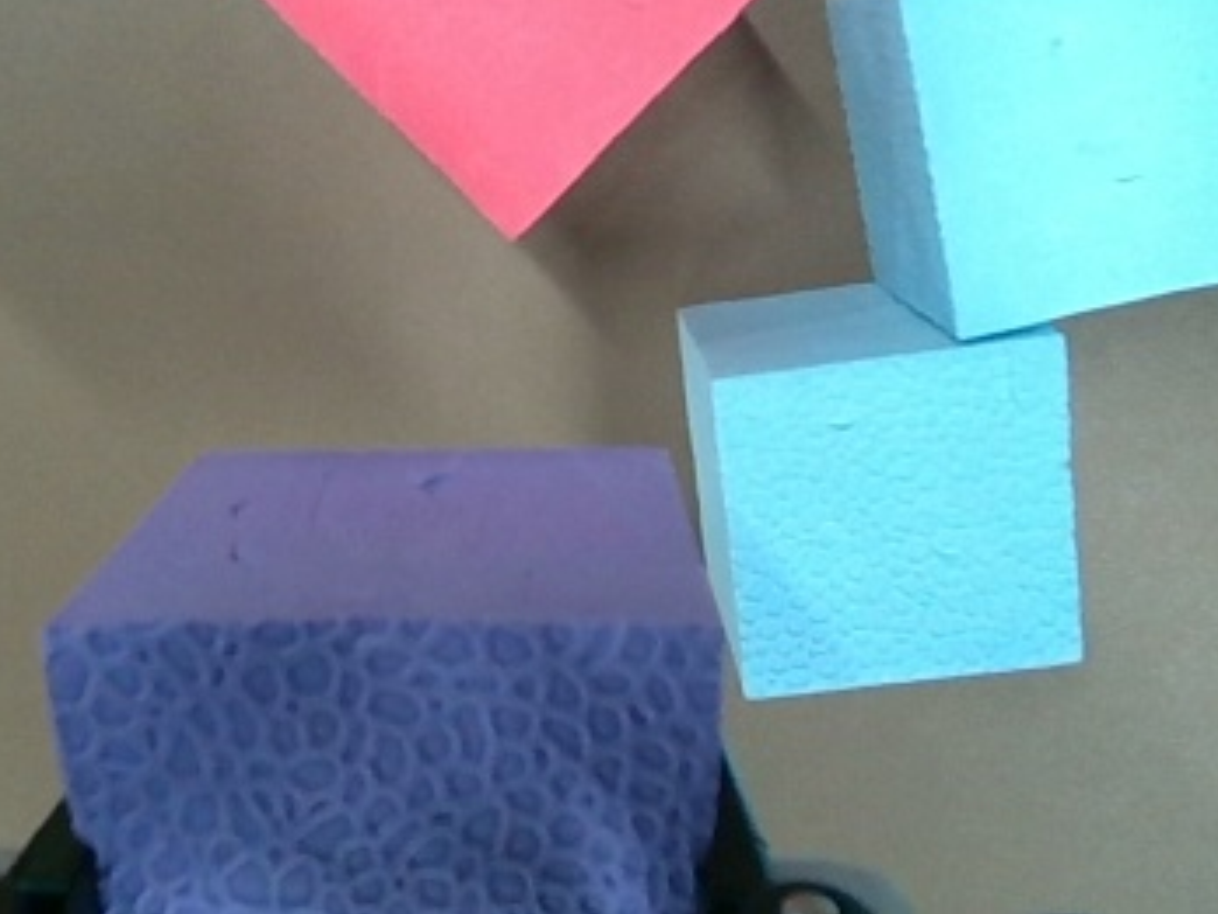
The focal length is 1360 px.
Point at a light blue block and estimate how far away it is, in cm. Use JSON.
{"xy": [1076, 120], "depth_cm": 21.9}
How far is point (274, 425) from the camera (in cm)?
29.6
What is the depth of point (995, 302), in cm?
22.5
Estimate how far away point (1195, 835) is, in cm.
30.7
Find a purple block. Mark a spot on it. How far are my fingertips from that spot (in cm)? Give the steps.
Where the fingertips would meet: pixel (415, 832), depth ~ 16.4 cm
Purple block: pixel (393, 698), depth ~ 12.2 cm
Forward = object depth - fingertip depth = 12.2 - 16.4 = -4.2 cm
Right of the fingertips ~ 0.1 cm
Down from the fingertips ~ -2.8 cm
Straight-line distance = sqrt(forward**2 + right**2 + down**2) = sqrt((-4.2)**2 + 0.1**2 + (-2.8)**2) = 5.0 cm
